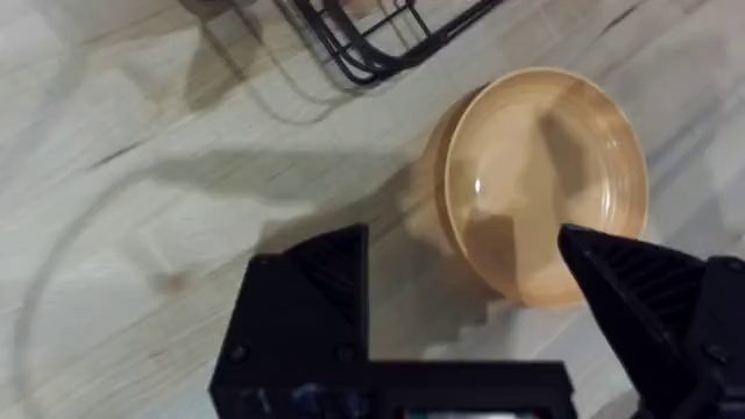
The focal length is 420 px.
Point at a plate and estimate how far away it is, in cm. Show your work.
Pixel: (547, 180)
Opposite edges: (474, 271), (601, 90)
Size in the image = √((601 − 474)² + (271 − 90)²) = 221 px
Actual size ≈ 17.4 cm
Distance from the camera = focal length × actual size / size in the image = 420 × 17.4 / 221 = 33.1 cm
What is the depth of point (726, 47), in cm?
40.3
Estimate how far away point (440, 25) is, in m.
0.32
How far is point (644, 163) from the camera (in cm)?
33.7
